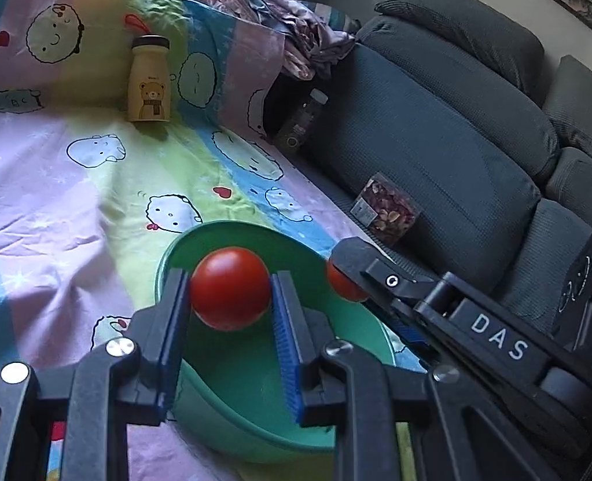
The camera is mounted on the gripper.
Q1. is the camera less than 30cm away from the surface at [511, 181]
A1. Nope.

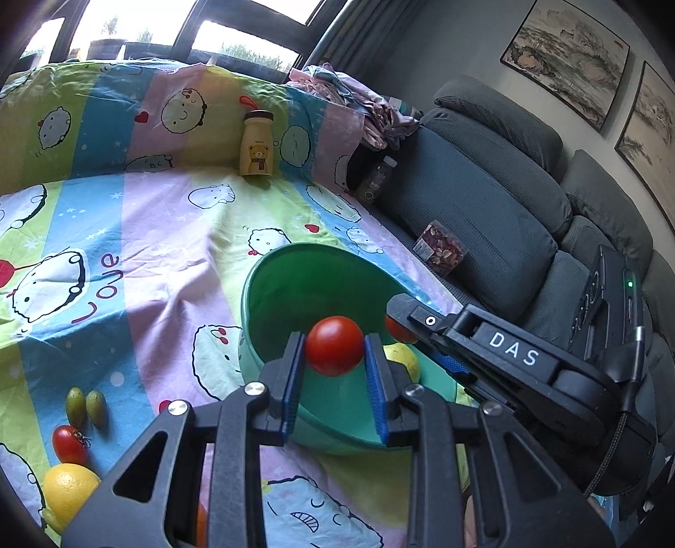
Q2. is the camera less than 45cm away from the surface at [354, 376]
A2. Yep.

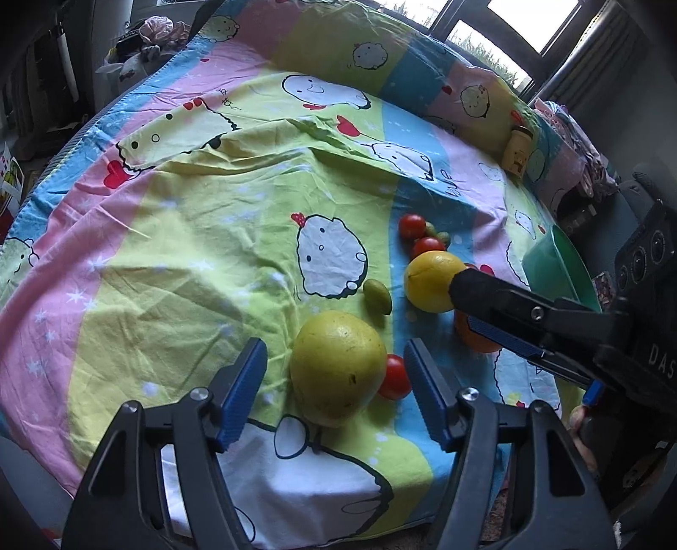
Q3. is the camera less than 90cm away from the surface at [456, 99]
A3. Yep.

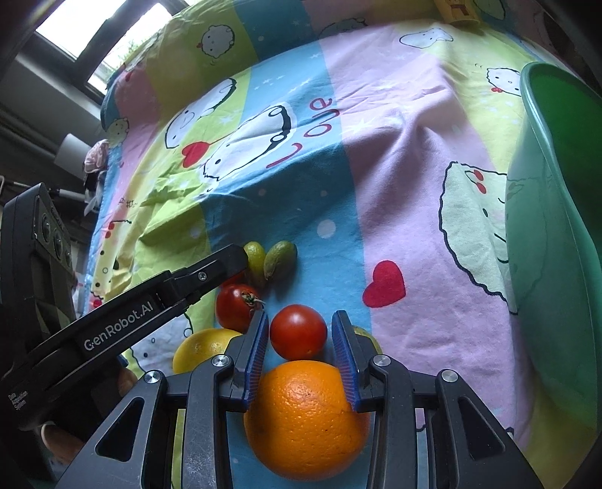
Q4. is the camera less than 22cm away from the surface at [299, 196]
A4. Yep.

